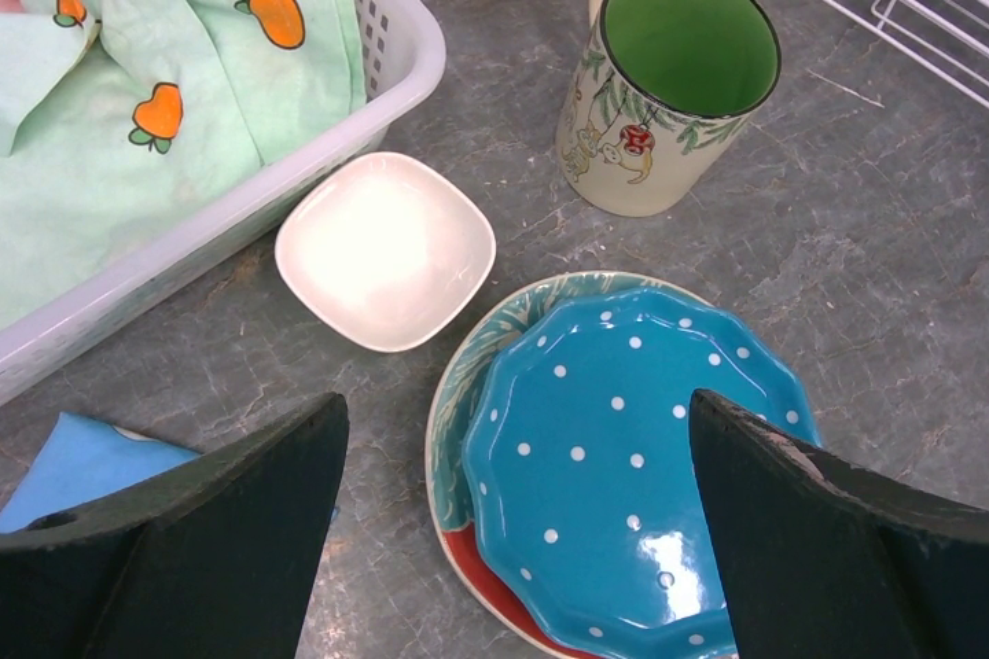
In this photo, is the small square white bowl at 386,246 on the right or the left side of the gripper?
left
If the fingertips moved straight toward the blue white-dotted plate at 592,527 and could travel 10 centimeters, would they fall short of it? (Y/N)
Y
Image-space vertical direction of the blue white-dotted plate at 592,527 relative to the small square white bowl at 386,246: up or down?
down
